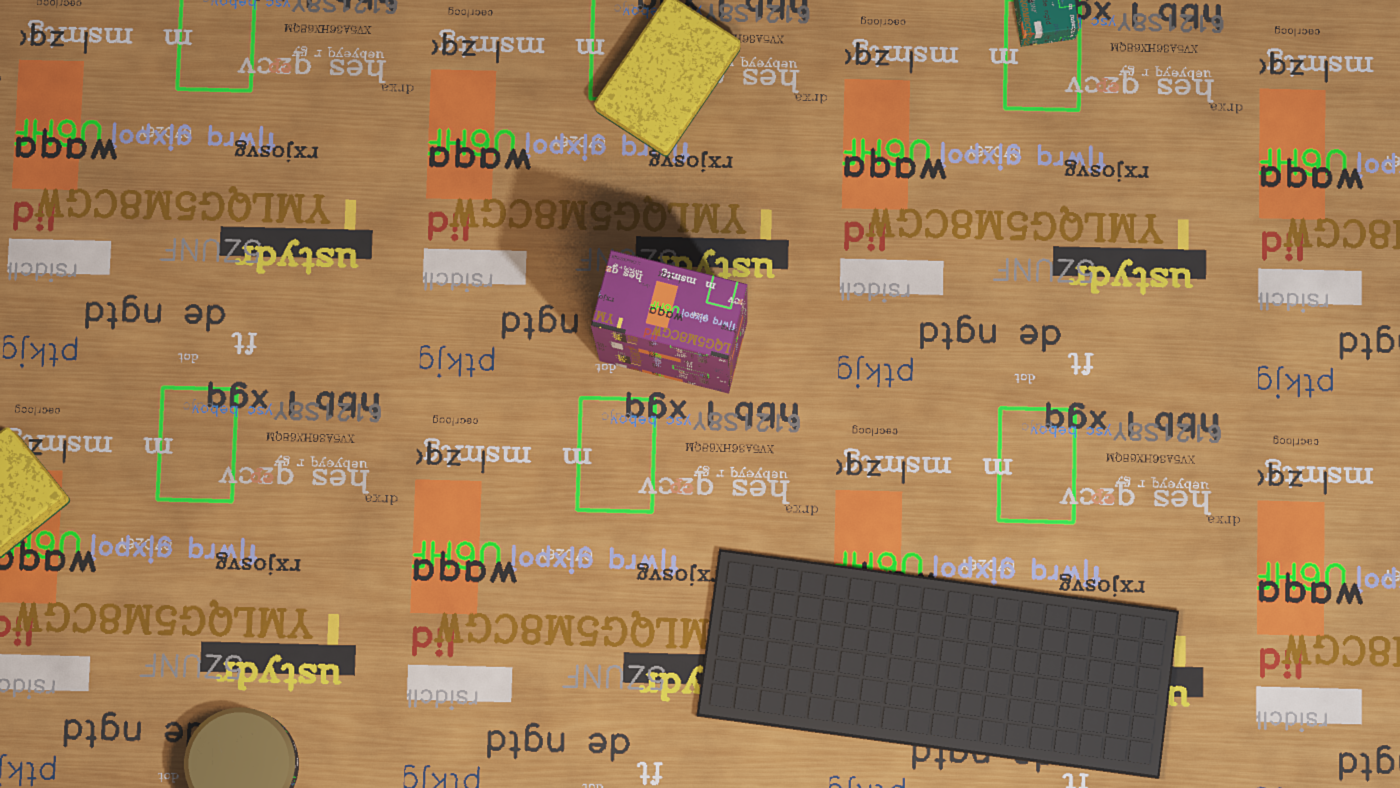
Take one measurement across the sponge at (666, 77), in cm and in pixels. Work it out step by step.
Physical span ≈ 10.9 cm
Edges: (629, 132), (706, 19)
Span in pixels = √((706 − 629)² + (132 − 19)²) = 137 px
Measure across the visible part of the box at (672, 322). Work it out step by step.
Physical span ≈ 11.1 cm
Edges: (597, 303), (742, 340)
Span in pixels = √((742 − 597)² + (340 − 303)²) = 150 px
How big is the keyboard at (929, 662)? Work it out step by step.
Physical span ≈ 35.6 cm
Edges: (708, 633), (1168, 694)
Span in pixels = √((1168 − 708)² + (694 − 633)²) = 464 px
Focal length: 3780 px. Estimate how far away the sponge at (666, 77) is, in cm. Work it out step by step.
Distance from the camera = focal length × physical span / span in pixels = 3780 × 10.9 / 137 = 300.7 cm
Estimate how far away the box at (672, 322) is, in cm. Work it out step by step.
Distance from the camera = focal length × physical span / span in pixels = 3780 × 11.1 / 150 = 279.7 cm
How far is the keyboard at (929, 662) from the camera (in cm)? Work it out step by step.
Distance from the camera = focal length × physical span / span in pixels = 3780 × 35.6 / 464 = 290.0 cm
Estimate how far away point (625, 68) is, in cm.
297.2
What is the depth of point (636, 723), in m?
2.92
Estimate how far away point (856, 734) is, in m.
2.90
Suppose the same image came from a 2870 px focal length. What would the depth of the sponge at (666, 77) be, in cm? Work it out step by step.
Distance from the camera = focal length × physical span / span in pixels = 2870 × 10.9 / 137 = 228.3 cm
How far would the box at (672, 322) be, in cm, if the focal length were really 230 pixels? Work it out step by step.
Distance from the camera = focal length × physical span / span in pixels = 230 × 11.1 / 150 = 17.0 cm
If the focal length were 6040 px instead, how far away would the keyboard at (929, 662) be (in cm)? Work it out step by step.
Distance from the camera = focal length × physical span / span in pixels = 6040 × 35.6 / 464 = 463.4 cm
